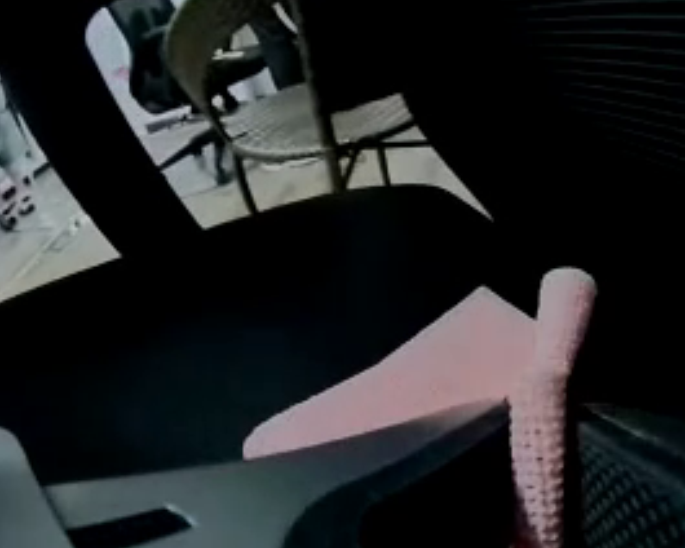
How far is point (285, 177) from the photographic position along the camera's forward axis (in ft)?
5.344

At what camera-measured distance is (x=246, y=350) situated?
0.653 feet

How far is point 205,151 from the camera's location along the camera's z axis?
7.131ft

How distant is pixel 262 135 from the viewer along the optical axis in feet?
2.338

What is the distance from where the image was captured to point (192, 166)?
81.34 inches

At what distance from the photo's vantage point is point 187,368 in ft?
0.654

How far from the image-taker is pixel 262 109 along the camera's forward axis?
2.662 feet

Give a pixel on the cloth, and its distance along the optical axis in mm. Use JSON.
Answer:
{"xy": [538, 440], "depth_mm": 95}

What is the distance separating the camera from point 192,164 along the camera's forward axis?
2101 mm
